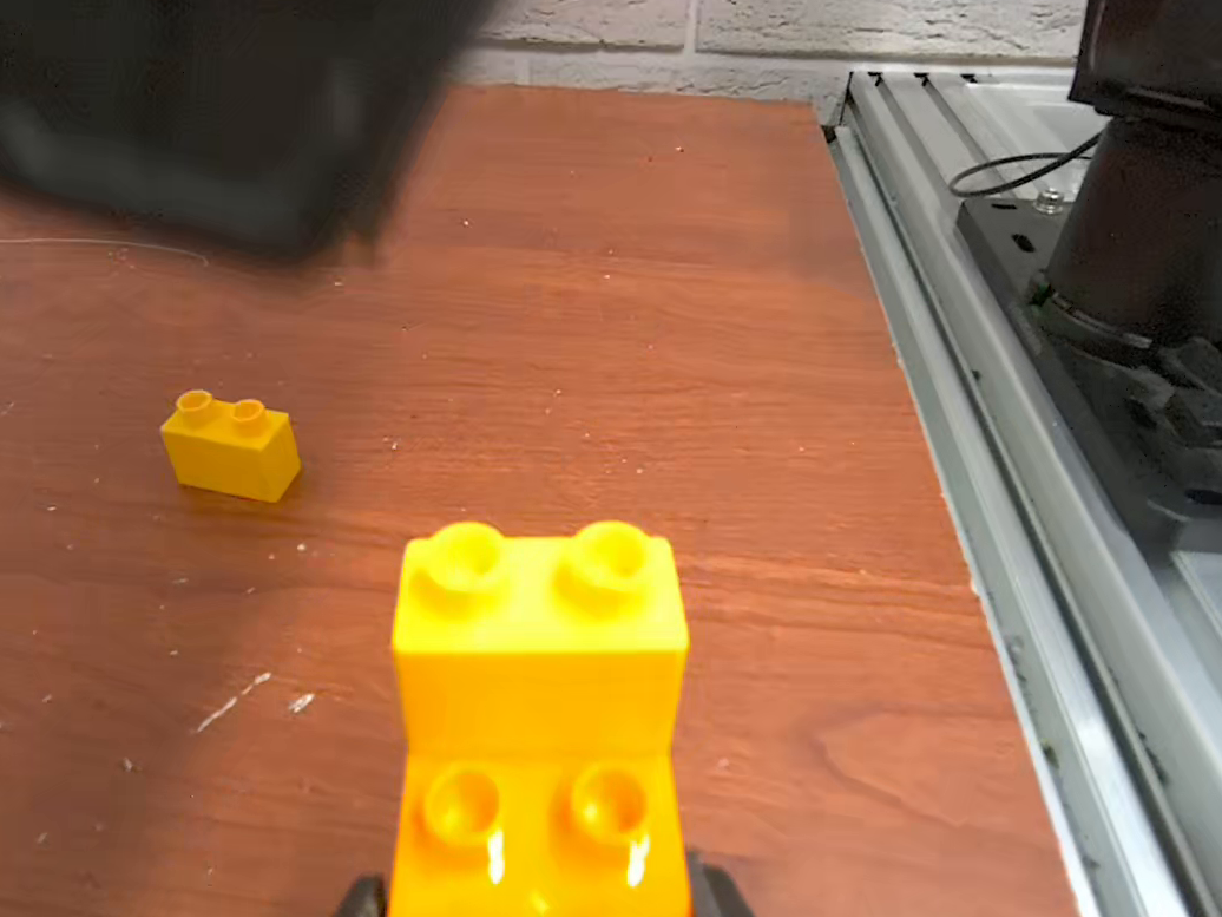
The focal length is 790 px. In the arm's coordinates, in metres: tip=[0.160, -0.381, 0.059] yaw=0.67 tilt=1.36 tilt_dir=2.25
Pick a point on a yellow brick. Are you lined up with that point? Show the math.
Yellow brick: pixel (539, 624)
Going straight down, the gripper lands at: (544, 897)
Error right in the image: about -0.001 m
Error up in the image: about 0.011 m
Image right, in the arm's axes = (cos(yaw), sin(yaw)) = (cos(0.67), sin(0.67)) = (0.784, 0.621)
Image up, in the arm's axes = (-sin(yaw), cos(yaw)) = (-0.621, 0.784)
Move = error right * image right + error up * image up = -0.001 * (0.784, 0.621) + 0.011 * (-0.621, 0.784) = (-0.008, 0.008) m
Goal = tip + move = (0.160, -0.381) + (-0.008, 0.008) = (0.152, -0.373) m
Distance to move = sqrt((-0.008)^2 + 0.008^2) = 0.011 m
Lined up (within 0.02 m)? 0.011 < 0.02, so yes
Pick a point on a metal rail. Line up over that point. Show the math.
Metal rail: pixel (1148, 700)
Going straight down, the gripper lands at: (544, 897)
Error right in the image: about 0.139 m
Error up in the image: about 0.066 m
Image right, in the arm's axes = (cos(yaw), sin(yaw)) = (cos(0.67), sin(0.67)) = (0.784, 0.621)
Image up, in the arm's axes = (-sin(yaw), cos(yaw)) = (-0.621, 0.784)
Move = error right * image right + error up * image up = 0.139 * (0.784, 0.621) + 0.066 * (-0.621, 0.784) = (0.068, 0.138) m
Goal = tip + move = (0.160, -0.381) + (0.068, 0.138) = (0.228, -0.243) m
Distance to move = sqrt(0.068^2 + 0.138^2) = 0.154 m
Lined up to begin with (within 0.02 m)? 0.154 >= 0.02, so no
